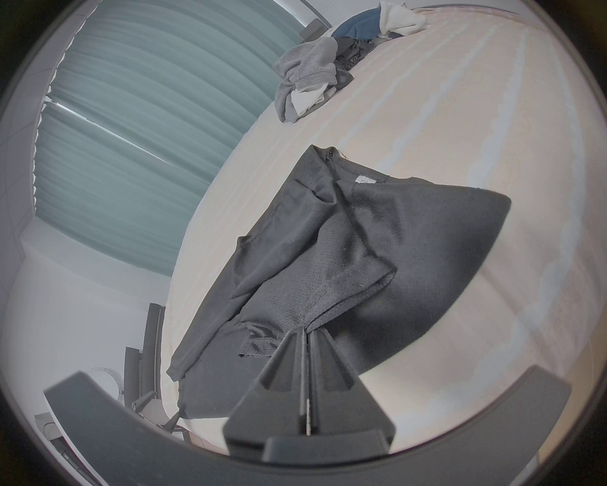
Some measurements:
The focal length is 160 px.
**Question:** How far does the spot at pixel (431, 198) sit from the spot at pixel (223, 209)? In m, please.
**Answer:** 0.514 metres

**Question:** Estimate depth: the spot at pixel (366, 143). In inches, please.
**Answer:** 6.2 inches

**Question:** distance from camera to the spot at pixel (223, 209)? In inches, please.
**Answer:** 18.6 inches

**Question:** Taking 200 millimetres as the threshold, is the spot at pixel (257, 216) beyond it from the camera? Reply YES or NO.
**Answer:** YES

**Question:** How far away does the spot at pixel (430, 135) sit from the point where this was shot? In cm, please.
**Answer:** 10.5 centimetres

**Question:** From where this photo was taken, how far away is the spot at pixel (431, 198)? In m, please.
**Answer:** 0.083 metres

